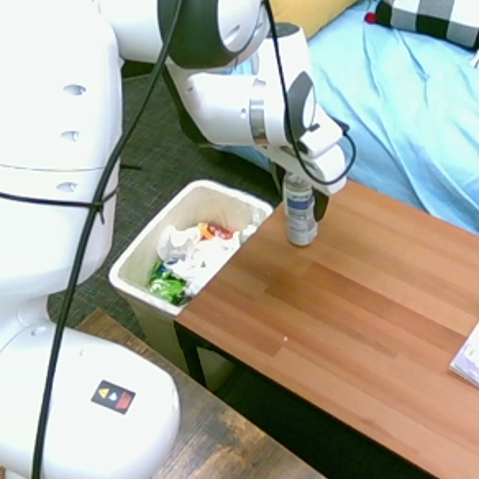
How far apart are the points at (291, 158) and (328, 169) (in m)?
0.088
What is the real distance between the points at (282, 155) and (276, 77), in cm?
21.7
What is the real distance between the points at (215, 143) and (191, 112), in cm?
6.7
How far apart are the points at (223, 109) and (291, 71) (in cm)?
10.3
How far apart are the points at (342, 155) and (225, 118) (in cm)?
20.9
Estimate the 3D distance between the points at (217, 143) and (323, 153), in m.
0.168
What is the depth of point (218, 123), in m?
0.866
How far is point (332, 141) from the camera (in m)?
0.968
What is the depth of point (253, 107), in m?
0.851
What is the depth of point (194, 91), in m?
0.798
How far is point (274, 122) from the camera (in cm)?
85.1
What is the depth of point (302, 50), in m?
0.904
